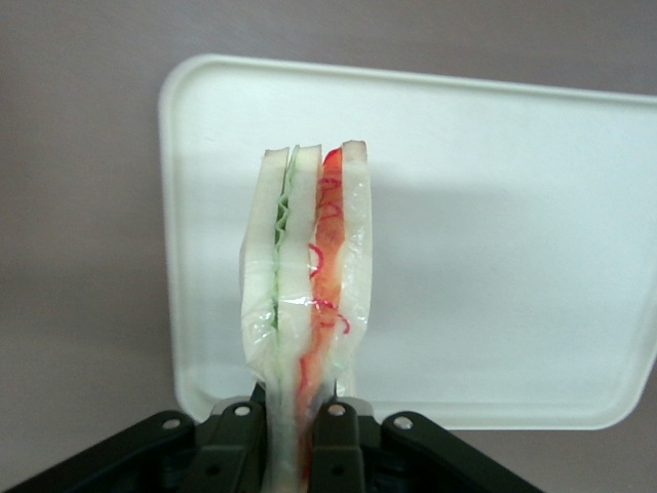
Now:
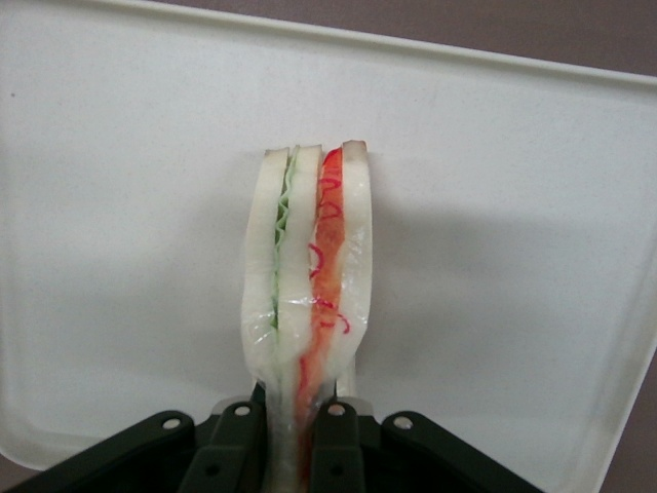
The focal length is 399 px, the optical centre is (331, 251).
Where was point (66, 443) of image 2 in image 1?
hidden
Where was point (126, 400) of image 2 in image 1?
hidden
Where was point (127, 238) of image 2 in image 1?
hidden
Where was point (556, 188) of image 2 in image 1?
[615, 186]
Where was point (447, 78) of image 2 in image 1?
[541, 112]
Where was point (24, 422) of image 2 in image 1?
[209, 392]
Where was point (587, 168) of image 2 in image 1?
[637, 170]
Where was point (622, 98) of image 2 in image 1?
out of view
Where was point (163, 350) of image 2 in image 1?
hidden
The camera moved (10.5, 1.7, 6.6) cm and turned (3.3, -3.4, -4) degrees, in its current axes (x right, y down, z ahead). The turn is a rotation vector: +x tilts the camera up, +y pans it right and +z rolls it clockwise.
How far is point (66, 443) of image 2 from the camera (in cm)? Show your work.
Same point in image 1: hidden, so can't triangulate
Depth ≈ 25.0 cm
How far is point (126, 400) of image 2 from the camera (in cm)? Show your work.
Same point in image 1: hidden, so can't triangulate
Depth ≈ 24.3 cm
